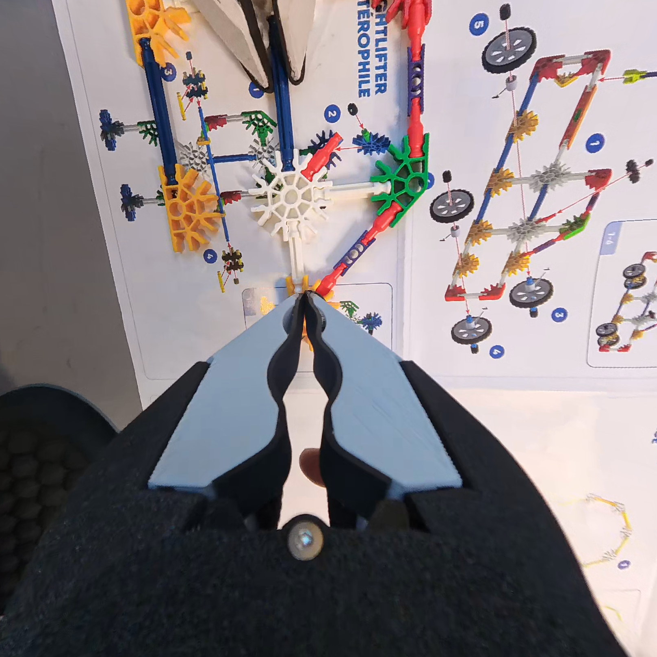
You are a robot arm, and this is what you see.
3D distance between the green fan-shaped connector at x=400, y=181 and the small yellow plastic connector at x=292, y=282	0.064 metres
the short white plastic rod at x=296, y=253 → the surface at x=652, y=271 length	0.157 metres
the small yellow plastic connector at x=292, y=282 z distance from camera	0.155 metres
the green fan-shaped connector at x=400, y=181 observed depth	0.141 metres
